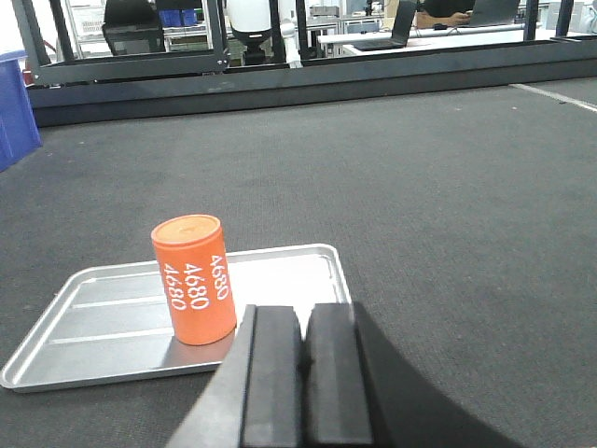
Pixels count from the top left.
Prompt: How far does the orange capacitor located at (194,277) sit from the point at (283,275)? No need to be exact. Reply in plain English.
Response: The real-world distance between the point at (283,275) and the orange capacitor located at (194,277) is approximately 0.11 m.

Prompt: What's the distance to the orange capacitor located at (194,277) from the camera position? No need to be exact. Reply in plain English.
Response: The orange capacitor located at (194,277) is at a depth of 0.30 m.

Prompt: What distance is the silver tray located at (104,328) from the camera at? No need to be exact. Reply in plain English.
Response: The silver tray located at (104,328) appears at a camera distance of 0.35 m.

Prompt: How far does the point at (303,112) lie from the point of view of this shot? No need to be exact. Reply in plain English.
Response: Looking through the camera, the point at (303,112) is about 0.95 m away.

